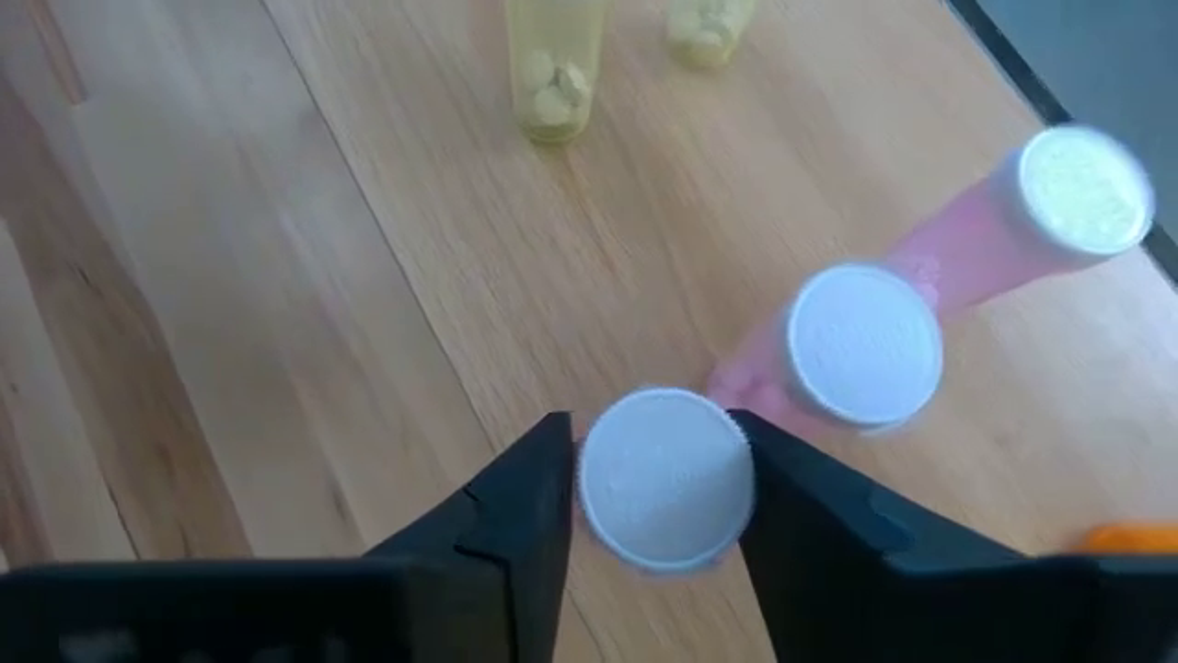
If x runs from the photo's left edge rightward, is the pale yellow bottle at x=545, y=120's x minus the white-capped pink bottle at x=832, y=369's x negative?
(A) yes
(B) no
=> (A)
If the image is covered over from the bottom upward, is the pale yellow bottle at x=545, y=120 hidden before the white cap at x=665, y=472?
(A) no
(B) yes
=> (A)
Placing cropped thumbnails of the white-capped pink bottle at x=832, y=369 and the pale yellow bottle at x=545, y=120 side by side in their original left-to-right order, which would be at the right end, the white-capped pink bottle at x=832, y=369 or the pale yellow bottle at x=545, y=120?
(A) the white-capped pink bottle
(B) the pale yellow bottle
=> (A)
